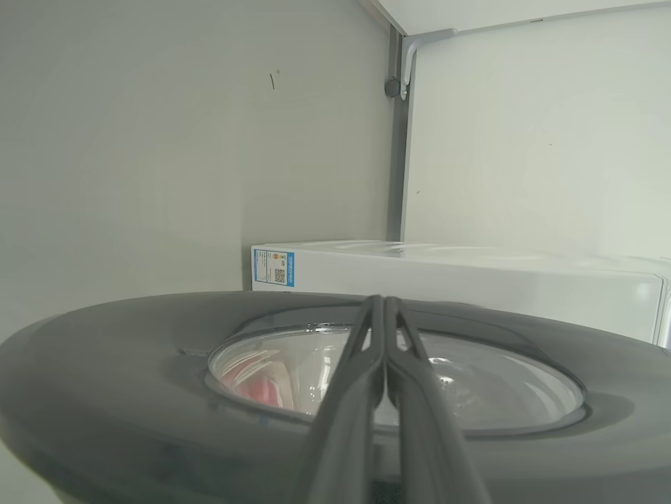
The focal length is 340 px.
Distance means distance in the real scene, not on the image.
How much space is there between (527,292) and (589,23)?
655 millimetres

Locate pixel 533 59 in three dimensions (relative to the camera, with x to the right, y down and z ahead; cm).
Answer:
(43.7, -42.7, 68.9)

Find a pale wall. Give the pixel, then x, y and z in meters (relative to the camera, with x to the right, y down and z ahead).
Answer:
(596, 140), at (0.539, -0.231, 0.632)

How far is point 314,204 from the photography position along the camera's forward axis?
803 mm

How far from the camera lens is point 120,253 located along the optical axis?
1.632 ft

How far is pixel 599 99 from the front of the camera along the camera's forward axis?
621 mm

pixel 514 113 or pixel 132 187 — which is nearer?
pixel 132 187

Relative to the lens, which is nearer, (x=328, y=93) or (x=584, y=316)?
(x=584, y=316)

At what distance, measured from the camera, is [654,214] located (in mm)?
581

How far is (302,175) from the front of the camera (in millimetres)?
753

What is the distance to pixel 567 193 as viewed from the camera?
0.676 m

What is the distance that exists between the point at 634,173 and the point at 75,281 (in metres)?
0.944

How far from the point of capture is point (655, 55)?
55.0cm

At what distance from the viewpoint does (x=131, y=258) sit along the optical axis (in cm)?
50.8

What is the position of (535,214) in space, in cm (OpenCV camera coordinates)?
(45.0, -8.5, 72.1)

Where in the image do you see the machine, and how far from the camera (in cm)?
[490, 281], 38.6 cm

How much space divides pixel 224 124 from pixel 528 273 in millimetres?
517

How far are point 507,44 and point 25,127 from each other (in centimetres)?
86.7

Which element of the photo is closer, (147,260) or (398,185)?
(147,260)
